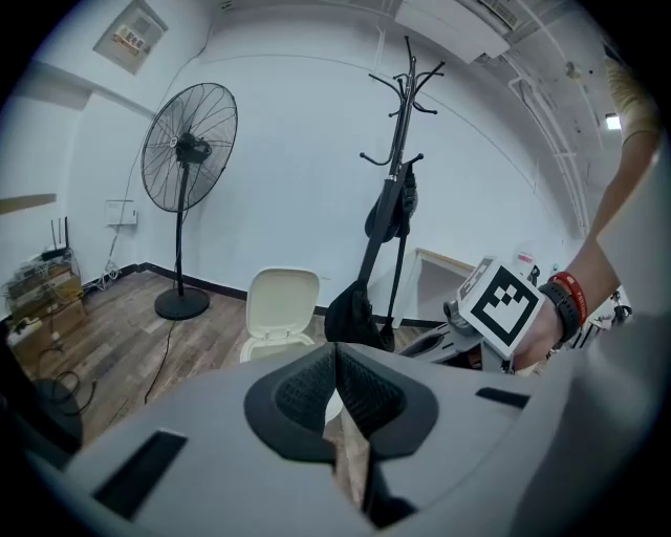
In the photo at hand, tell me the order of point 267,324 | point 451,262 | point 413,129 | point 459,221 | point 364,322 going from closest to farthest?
point 267,324, point 364,322, point 451,262, point 413,129, point 459,221

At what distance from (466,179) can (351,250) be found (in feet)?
4.440

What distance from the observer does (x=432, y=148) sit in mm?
1081

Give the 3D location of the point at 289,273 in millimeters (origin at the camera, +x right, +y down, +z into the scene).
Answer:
(-111, 18, 383)

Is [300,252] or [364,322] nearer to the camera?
[364,322]

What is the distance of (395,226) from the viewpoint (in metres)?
0.637

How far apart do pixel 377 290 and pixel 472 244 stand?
3.802 feet

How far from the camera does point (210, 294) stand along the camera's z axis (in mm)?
1161

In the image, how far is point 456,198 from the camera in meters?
1.225

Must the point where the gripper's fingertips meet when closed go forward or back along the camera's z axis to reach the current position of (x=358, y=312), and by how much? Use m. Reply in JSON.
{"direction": "forward", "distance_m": 0.427}

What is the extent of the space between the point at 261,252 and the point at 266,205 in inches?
14.22

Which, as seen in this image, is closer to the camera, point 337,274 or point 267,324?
point 267,324

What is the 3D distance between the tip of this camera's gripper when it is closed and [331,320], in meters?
0.513

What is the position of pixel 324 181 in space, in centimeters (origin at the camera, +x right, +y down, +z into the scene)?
(-7.7, -61.4, 108.7)

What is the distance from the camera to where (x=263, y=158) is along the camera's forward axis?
0.988 metres

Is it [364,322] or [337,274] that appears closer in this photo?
[364,322]

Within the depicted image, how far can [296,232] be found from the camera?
45.79 inches

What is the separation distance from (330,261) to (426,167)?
115.4 centimetres

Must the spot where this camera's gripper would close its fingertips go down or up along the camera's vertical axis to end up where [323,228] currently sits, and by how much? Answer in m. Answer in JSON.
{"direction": "up", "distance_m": 0.337}

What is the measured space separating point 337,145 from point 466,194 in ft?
4.257

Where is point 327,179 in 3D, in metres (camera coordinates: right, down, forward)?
(-0.054, -0.630, 1.085)

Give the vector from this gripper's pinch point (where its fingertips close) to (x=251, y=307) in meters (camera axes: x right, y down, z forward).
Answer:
(-0.219, 0.053, 0.258)

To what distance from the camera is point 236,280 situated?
47.54 inches

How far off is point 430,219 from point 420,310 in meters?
0.900

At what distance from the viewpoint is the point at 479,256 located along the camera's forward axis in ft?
4.677

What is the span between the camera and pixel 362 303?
21.21 inches

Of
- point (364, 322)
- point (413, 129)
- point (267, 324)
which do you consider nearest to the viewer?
point (267, 324)
